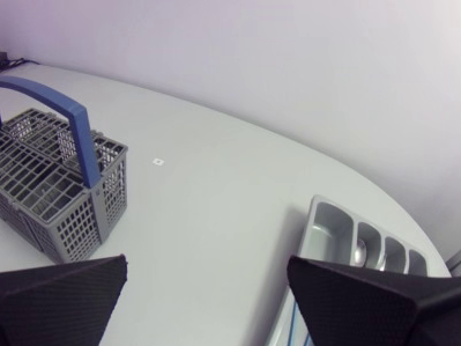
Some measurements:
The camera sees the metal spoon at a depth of 399 millimeters.
